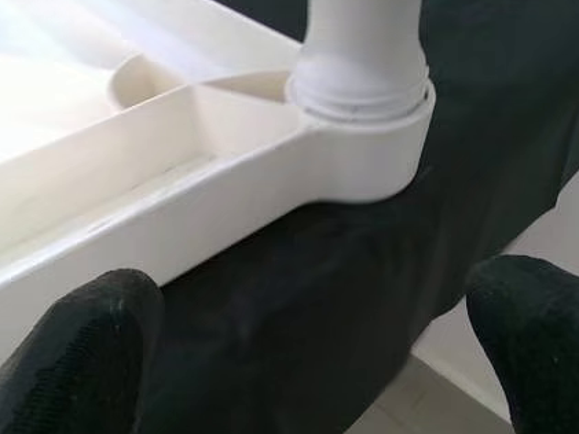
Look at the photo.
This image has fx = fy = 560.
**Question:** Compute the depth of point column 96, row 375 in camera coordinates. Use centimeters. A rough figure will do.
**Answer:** 7 centimeters

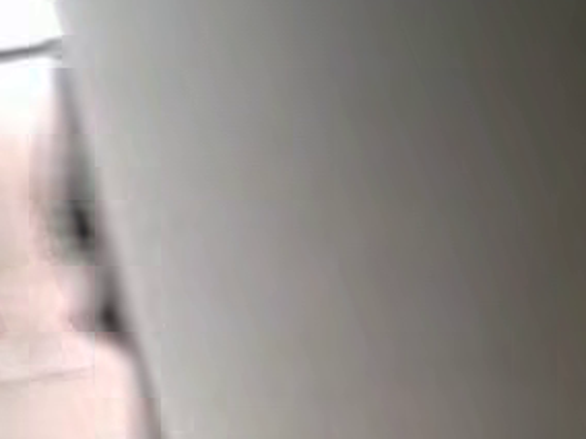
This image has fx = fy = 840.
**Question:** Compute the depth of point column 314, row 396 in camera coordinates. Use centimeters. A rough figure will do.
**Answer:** 5 centimeters

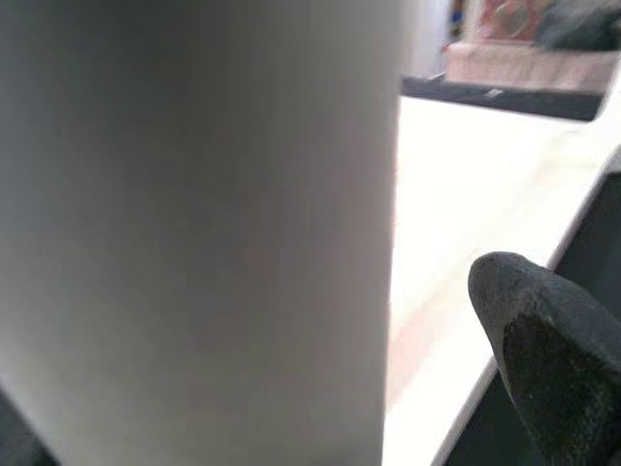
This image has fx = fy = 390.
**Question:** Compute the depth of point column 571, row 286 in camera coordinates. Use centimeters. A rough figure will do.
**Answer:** 7 centimeters

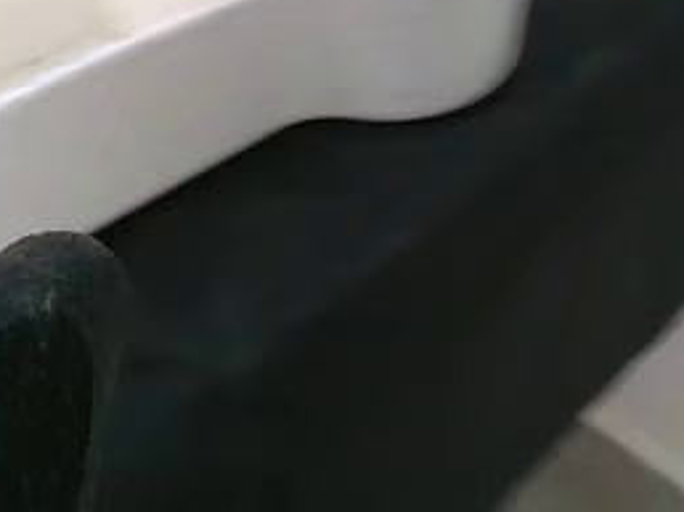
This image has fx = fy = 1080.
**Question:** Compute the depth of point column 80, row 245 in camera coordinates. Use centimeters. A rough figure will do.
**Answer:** 9 centimeters

